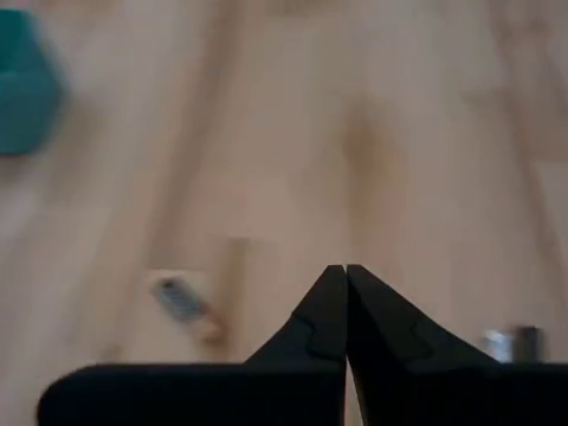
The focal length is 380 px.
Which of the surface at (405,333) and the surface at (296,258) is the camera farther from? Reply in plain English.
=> The surface at (296,258), I'd say.
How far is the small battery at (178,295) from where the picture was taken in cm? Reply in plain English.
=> It's about 23.8 cm away.
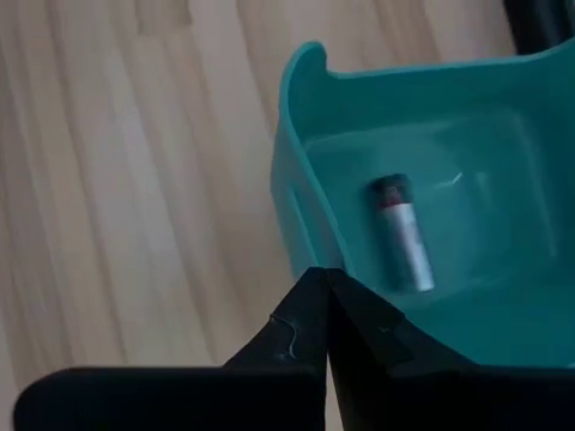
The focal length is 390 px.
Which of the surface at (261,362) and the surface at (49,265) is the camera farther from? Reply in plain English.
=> The surface at (49,265), I'd say.
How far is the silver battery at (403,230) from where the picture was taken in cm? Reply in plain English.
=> It's about 18.9 cm away.
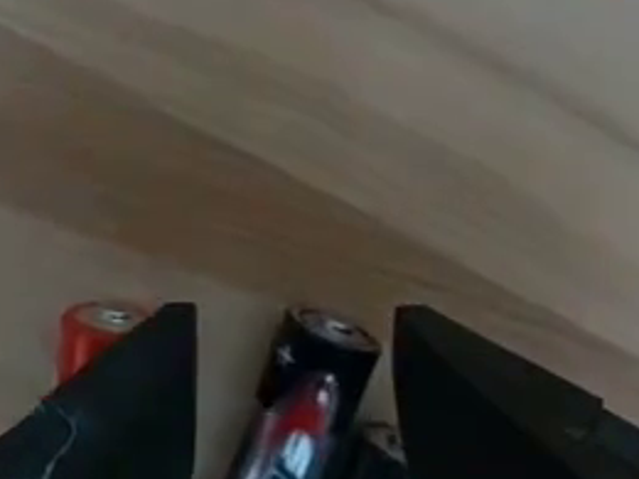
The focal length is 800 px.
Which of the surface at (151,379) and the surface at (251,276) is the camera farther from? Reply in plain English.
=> The surface at (251,276), I'd say.
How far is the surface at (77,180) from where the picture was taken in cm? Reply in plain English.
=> It's about 11.0 cm away.
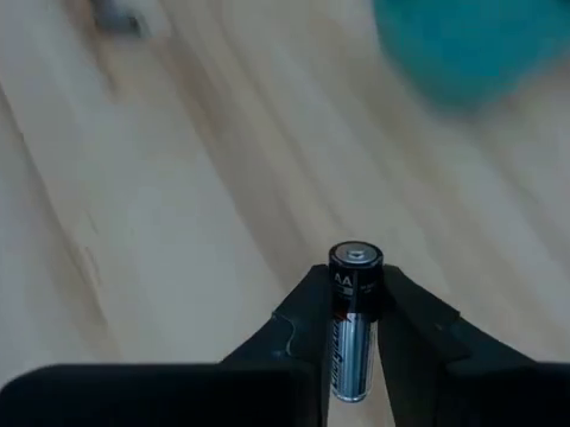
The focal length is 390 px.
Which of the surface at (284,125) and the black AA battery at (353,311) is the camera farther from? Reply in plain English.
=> The surface at (284,125), I'd say.
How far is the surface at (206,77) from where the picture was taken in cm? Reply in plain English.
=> It's about 26.2 cm away.
